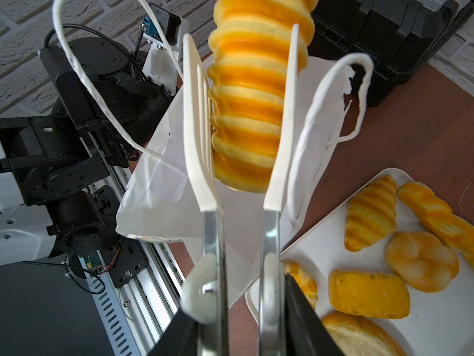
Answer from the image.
Operator: In this image, is the ridged roll at column 249, row 41 less than 20 centimetres from the tips of the fingers? (Y/N)
Robot: Y.
Operator: Distance and direction, both horizontal and vertical, from the gripper's aim to the small loaf at column 369, row 294, in cm? No need to be exact.
Robot: Right by 19 centimetres, down by 20 centimetres.
Operator: Does pointing the jaws straight at the tray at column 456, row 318 require an upward or a downward shift in the gripper camera image?
Robot: Down.
Operator: In the direction the gripper is pointing, how far off is the small loaf at column 369, row 294, in cm? No need to be exact.
Robot: 13 centimetres.
Operator: Distance the end effector must still advance to come level with the tray, in cm? No need to be exact.
Robot: 13 centimetres.
